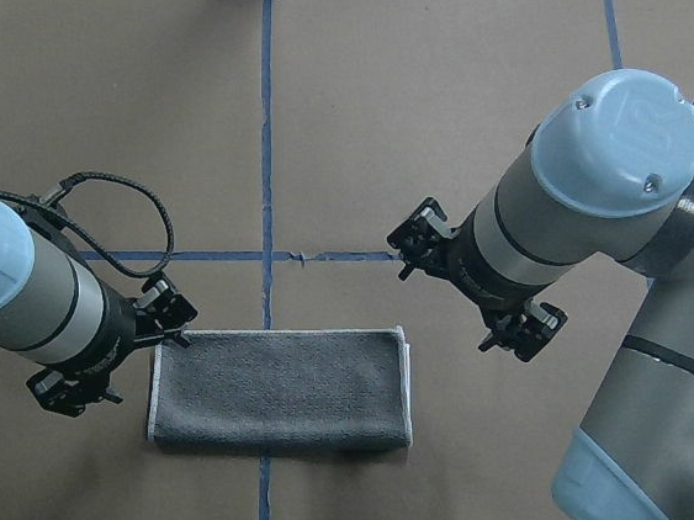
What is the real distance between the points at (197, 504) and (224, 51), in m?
0.523
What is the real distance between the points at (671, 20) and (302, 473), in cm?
69.6
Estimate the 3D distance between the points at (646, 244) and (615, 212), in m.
0.032
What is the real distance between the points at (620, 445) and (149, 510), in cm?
45.8
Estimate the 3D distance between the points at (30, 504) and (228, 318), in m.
0.262
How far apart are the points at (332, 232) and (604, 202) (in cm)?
47.6
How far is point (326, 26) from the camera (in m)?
1.004
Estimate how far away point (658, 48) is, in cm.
99.0
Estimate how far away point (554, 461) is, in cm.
82.3
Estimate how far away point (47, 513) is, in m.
0.800
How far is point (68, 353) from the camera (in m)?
0.591
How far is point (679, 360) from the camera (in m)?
0.471
